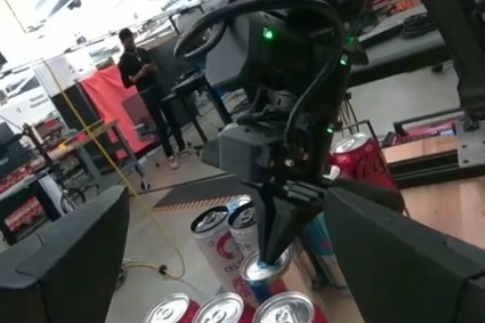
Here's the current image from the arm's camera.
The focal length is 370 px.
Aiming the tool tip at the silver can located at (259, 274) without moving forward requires 5.2 cm to the right and 18.8 cm down.
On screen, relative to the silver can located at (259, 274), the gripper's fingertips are higher.
